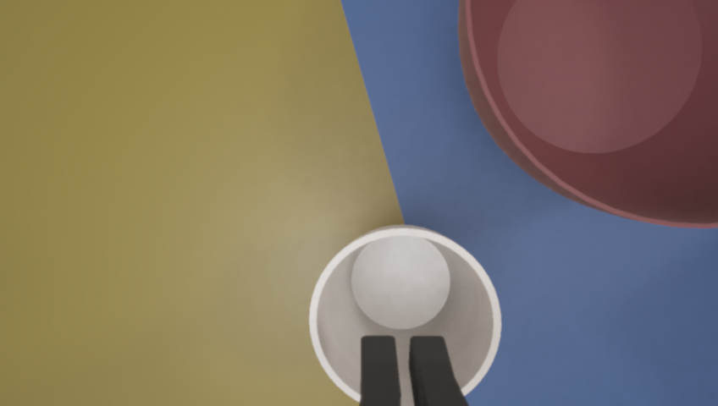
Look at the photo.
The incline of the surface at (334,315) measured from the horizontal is 83°.
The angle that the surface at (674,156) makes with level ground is 55°.
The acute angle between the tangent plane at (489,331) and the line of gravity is 4°.
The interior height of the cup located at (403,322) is 5.1 centimetres.
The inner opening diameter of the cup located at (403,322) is 5.5 centimetres.
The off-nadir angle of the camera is 6°.
